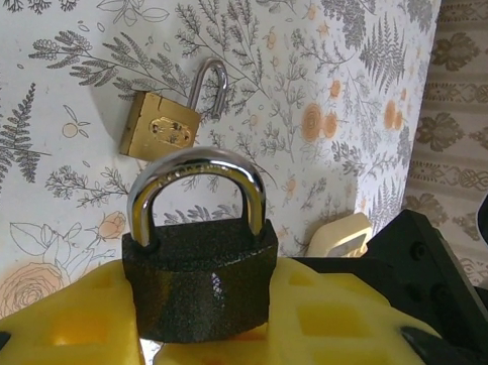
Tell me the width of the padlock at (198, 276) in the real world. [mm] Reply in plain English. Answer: Just about 34 millimetres.
